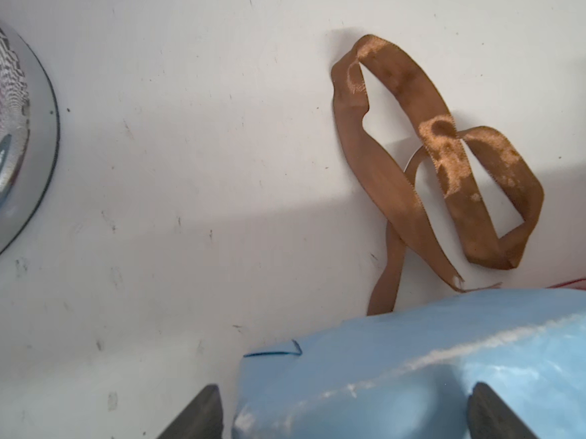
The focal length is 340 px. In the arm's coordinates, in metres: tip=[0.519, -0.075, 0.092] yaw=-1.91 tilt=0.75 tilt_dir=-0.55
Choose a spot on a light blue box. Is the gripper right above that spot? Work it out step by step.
Light blue box: at (548, 350)
Spot straight below the gripper: (318, 385)
Offset right in the image ≈ 0.069 m
Offset up in the image ≈ 0.007 m
Image right, in the arm's axes = (cos(yaw), sin(yaw)) = (cos(-1.91), sin(-1.91)) = (-0.333, -0.943)
Image up, in the arm's axes = (-sin(yaw), cos(yaw)) = (0.943, -0.333)
Move = offset right × image right + offset up × image up = 0.069 × (-0.333, -0.943) + 0.007 × (0.943, -0.333) = (-0.016, -0.067) m
Target = tip + move = (0.519, -0.075) + (-0.016, -0.067) = (0.503, -0.142) m
Length of the move = √((-0.016)² + (-0.067)²) = 0.069 m
Lined up (within 0.02 m)? 0.069 ≥ 0.02, so no
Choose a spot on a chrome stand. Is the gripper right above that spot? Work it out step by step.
Chrome stand: at (17, 115)
Spot straight below the gripper: (318, 385)
Offset right in the image ≈ -0.125 m
Offset up in the image ≈ 0.095 m
Image right, in the arm's axes = (cos(yaw), sin(yaw)) = (cos(-1.91), sin(-1.91)) = (-0.333, -0.943)
Image up, in the arm's axes = (-sin(yaw), cos(yaw)) = (0.943, -0.333)
Move = offset right × image right + offset up × image up = -0.125 × (-0.333, -0.943) + 0.095 × (0.943, -0.333) = (0.131, 0.086) m
Target = tip + move = (0.519, -0.075) + (0.131, 0.086) = (0.650, 0.011) m
Length of the move = √(0.131² + 0.086²) = 0.157 m
Lined up (within 0.02 m)? 0.157 ≥ 0.02, so no
